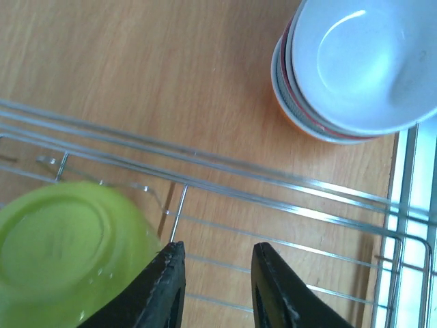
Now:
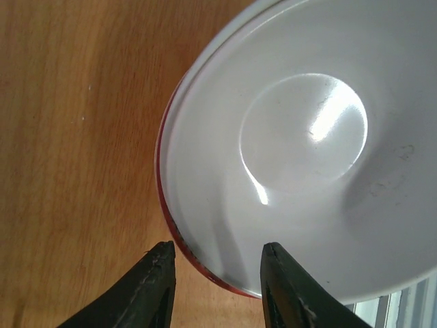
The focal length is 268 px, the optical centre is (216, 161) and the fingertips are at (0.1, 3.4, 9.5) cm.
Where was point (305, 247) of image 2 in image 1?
[364, 122]
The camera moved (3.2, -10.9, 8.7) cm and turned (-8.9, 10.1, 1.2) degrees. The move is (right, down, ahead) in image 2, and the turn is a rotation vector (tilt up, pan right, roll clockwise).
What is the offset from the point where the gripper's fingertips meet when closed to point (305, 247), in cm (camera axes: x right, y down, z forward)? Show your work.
In image 1: (364, 122)
Lens distortion: small
Corrected for the turn = (364, 122) rotated by (8.9, -10.1, -1.2) degrees = (310, 80)
Shift in y = 80 - 247 = -167 px
Pixels from centre = 80 - 161 = -81 px
Depth = (focal length * move down - pixels from centre * move ahead) / shift = (268 * (-10.9) - (-81) * 8.7) / (-167) = (-2921.2 - (-704.7)) / (-167) = -2216.5 / (-167) = 13.3 cm
Right of the camera = (x - centre x) * depth / focal length = (305 - 216) * 13.3 / 268 = 4.4 cm
Down from the camera = (y - centre y) * depth / focal length = (247 - 161) * 13.3 / 268 = 4.3 cm
Offset = (right, down, depth) - fingertips = (4.4, 4.3, 13.3) - (0.1, 3.4, 9.5) = (4.3, 0.9, 3.8) cm
Between the fingers? no
